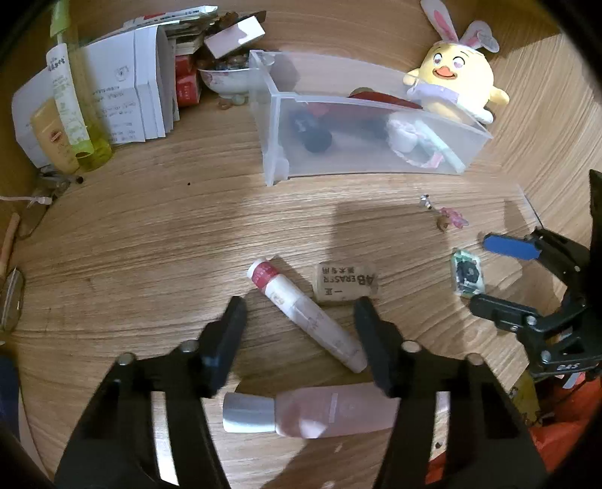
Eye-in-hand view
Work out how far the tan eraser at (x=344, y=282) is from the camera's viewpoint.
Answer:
13.1 cm
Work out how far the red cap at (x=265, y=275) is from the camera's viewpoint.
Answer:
12.3 cm
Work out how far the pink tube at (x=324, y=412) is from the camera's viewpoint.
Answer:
8.7 cm
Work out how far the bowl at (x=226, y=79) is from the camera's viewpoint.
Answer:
22.1 cm
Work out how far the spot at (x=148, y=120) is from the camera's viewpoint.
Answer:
17.9 cm
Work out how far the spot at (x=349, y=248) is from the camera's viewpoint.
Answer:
15.8 cm
